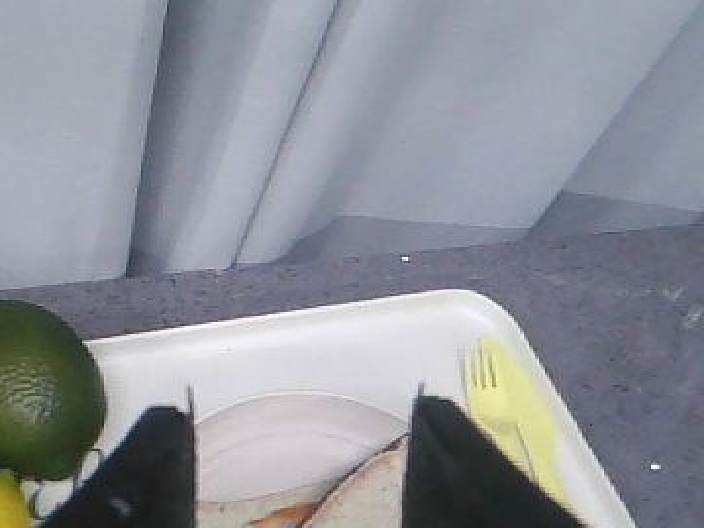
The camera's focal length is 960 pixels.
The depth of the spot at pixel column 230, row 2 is 42.0 cm.
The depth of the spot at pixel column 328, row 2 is 42.1 cm.
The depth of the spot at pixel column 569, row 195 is 69.5 cm.
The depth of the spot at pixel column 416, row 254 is 61.8 cm.
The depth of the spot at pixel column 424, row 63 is 54.8 cm.
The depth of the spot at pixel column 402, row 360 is 55.4 cm.
